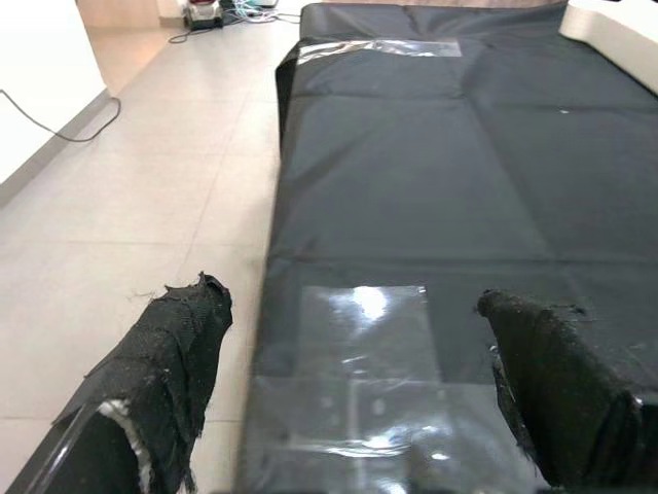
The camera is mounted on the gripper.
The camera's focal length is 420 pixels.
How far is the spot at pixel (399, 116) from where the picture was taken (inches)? 14.8 in
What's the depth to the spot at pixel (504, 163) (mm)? 317 mm
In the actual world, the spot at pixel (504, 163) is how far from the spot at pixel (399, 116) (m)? 0.107 m
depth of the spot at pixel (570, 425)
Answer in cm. 7.1 cm
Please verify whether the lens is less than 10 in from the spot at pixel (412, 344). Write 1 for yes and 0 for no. 1
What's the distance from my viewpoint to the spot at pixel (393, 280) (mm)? 238 mm
